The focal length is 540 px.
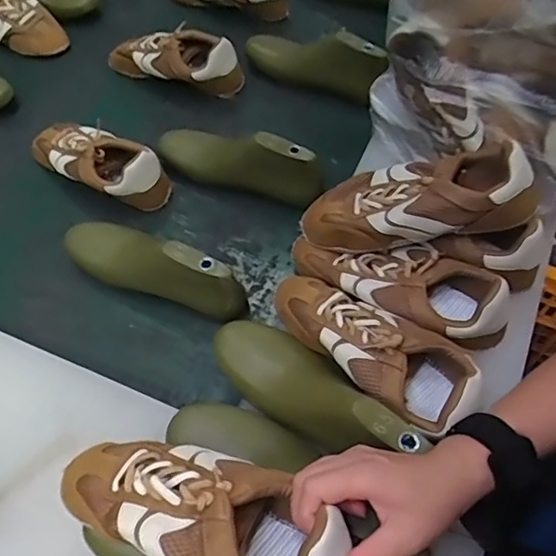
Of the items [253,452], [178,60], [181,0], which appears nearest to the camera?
[253,452]

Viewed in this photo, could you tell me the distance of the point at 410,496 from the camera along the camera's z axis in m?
0.347

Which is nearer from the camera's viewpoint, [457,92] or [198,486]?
[198,486]

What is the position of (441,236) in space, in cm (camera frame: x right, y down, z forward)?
(16.3, -4.2, 54.0)

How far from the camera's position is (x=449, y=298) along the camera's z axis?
1.879 ft

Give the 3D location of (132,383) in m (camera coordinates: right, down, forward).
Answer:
(-0.160, 0.116, 0.591)

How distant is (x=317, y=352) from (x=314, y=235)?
0.435 feet

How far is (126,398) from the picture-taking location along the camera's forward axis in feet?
1.748

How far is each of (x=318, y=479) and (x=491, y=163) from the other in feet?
1.198

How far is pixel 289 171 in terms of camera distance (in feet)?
2.201

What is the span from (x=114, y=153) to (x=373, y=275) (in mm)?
398

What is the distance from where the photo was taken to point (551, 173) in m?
0.565

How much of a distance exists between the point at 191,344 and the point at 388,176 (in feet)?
0.936

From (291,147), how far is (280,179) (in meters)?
0.046

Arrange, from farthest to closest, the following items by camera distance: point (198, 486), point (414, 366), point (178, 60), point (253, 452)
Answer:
1. point (178, 60)
2. point (414, 366)
3. point (253, 452)
4. point (198, 486)

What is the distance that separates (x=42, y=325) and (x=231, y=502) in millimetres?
388

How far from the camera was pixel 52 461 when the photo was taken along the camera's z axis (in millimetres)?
511

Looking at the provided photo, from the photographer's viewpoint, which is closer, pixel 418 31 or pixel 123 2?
pixel 418 31

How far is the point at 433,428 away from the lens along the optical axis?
446 mm

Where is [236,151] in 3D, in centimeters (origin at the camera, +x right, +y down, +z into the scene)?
(-5.3, -16.0, 67.9)

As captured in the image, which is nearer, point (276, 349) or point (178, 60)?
point (276, 349)

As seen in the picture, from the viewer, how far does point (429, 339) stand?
0.487m

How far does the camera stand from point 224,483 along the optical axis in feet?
1.194
